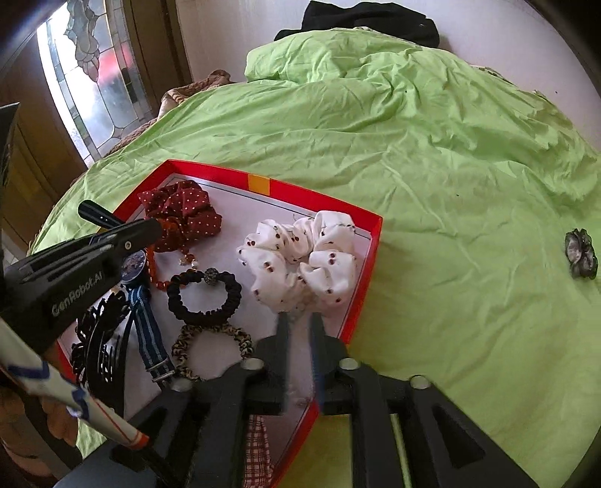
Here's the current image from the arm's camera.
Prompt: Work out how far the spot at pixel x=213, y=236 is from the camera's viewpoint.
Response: 20.5 centimeters

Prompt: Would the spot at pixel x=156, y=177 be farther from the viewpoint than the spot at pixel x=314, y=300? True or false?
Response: True

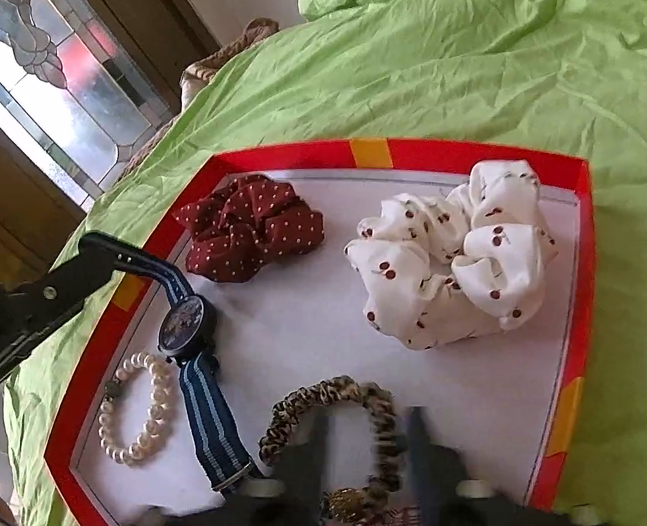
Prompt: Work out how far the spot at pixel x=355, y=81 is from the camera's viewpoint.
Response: 33.3 centimeters

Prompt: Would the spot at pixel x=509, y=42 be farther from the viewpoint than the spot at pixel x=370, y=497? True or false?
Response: True

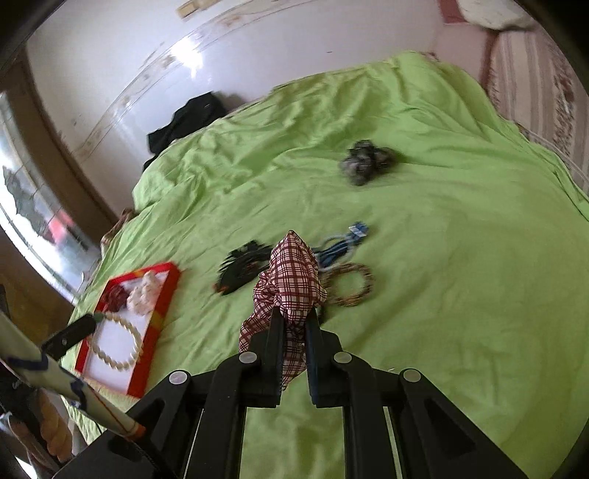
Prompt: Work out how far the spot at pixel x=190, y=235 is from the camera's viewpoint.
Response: 49.5 centimeters

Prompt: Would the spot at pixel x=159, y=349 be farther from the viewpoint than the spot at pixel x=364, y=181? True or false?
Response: False

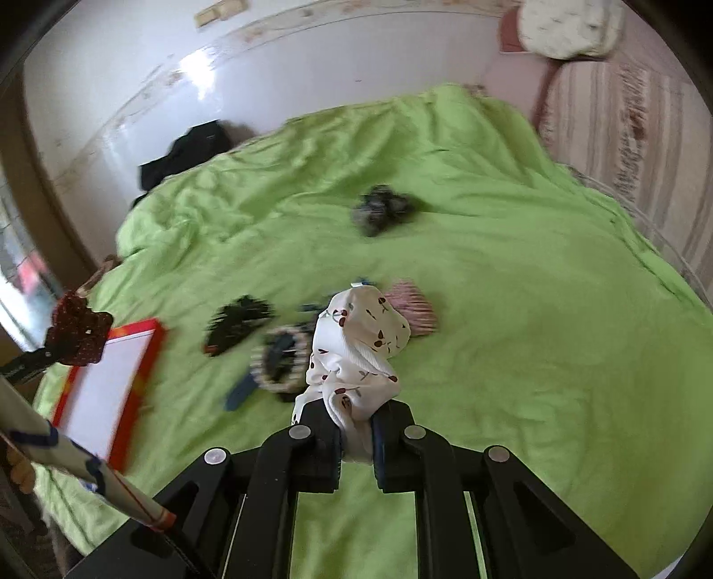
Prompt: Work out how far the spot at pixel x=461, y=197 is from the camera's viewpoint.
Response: 39.0 centimeters

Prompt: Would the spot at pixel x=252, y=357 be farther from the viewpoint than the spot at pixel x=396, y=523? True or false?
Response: True

